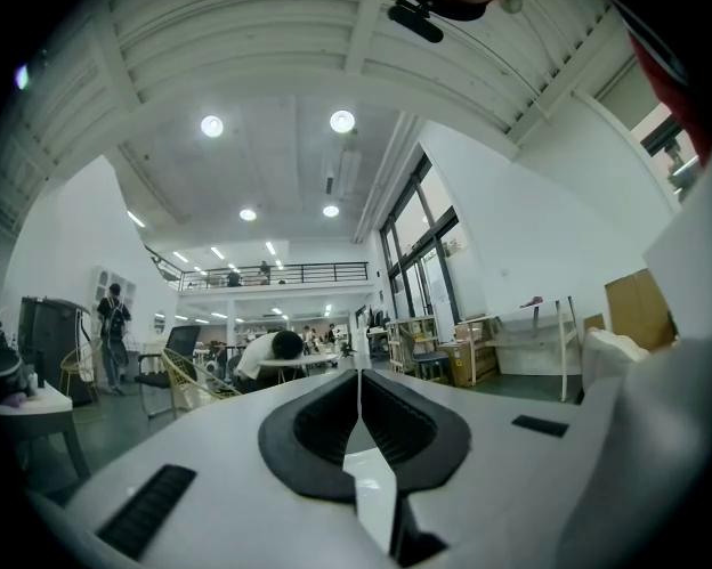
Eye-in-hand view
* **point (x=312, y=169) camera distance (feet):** 13.8
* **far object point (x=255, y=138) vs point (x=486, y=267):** point (x=255, y=138)
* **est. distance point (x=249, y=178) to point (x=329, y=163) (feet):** 7.6
